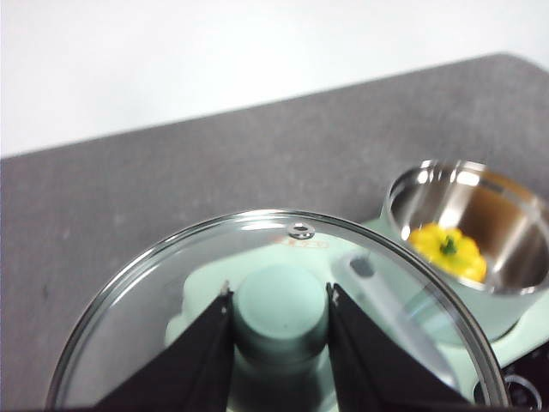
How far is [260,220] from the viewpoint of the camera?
19.6 cm

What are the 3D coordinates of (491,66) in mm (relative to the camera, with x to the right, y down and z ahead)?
(489, -325, 908)

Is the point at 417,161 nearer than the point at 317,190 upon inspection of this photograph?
No

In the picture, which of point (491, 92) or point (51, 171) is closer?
point (51, 171)

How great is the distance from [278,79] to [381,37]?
0.228 meters

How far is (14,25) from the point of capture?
49.0 centimetres

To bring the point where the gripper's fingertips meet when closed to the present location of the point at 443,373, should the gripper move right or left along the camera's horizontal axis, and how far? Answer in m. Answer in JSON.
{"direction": "right", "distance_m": 0.059}

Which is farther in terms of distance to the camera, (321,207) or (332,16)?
(332,16)

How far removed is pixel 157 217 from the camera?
52.4 cm

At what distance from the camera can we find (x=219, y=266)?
0.579 ft

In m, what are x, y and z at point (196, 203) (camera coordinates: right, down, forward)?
(-0.119, -0.004, 0.547)

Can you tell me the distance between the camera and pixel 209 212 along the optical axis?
0.536 metres

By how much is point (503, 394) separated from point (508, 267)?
28.3cm

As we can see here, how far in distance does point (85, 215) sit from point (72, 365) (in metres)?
0.423

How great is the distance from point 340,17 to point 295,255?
63.5cm

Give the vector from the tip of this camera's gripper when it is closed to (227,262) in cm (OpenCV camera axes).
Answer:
(-2.5, -0.4, 5.5)

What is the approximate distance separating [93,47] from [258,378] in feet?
1.885

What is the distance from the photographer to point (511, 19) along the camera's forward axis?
904 mm

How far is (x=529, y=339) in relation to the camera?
36.8cm

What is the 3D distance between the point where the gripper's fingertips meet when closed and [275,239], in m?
0.066

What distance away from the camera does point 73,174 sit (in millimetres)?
576

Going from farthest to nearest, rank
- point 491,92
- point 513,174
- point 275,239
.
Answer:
point 491,92
point 513,174
point 275,239

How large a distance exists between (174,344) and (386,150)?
618 millimetres

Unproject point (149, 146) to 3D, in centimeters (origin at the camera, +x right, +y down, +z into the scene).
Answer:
(-21.4, -9.8, 63.6)

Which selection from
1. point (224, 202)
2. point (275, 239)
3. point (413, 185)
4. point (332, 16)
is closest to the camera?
point (275, 239)

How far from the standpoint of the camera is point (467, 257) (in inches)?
14.55

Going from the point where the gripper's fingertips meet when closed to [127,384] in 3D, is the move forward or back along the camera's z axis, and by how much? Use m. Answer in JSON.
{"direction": "back", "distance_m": 0.050}
